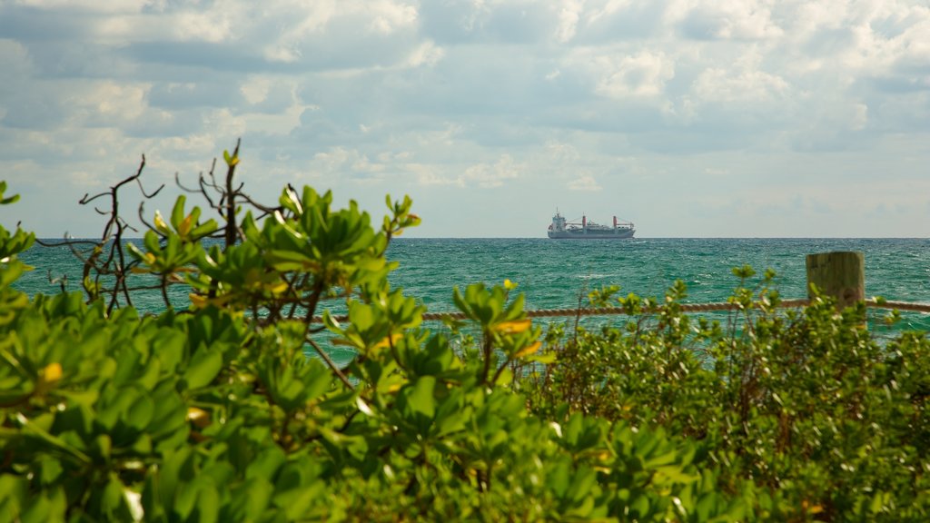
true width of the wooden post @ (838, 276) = 0.7 feet
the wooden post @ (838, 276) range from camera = 14.4 feet
